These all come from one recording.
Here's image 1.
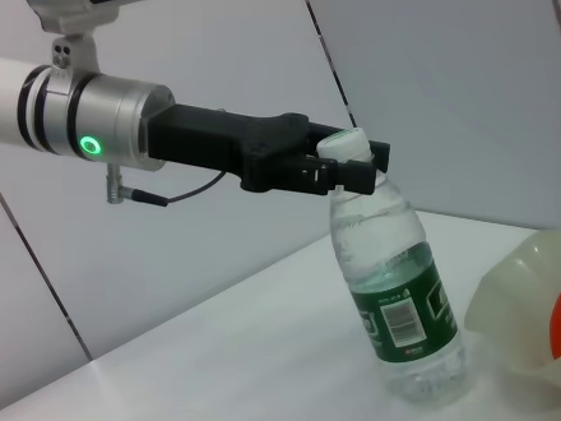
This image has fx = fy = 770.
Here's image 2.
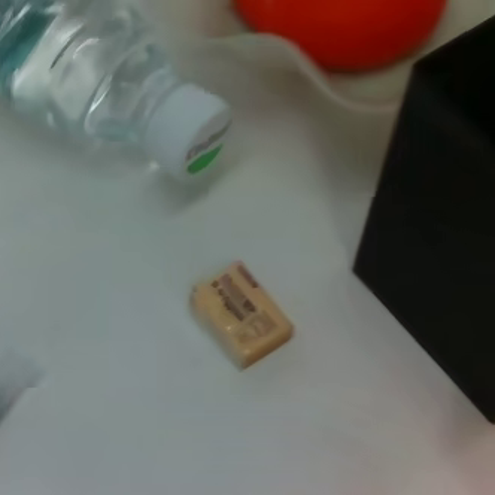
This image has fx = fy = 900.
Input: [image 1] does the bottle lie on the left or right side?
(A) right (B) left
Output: A
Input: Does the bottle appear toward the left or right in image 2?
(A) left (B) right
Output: A
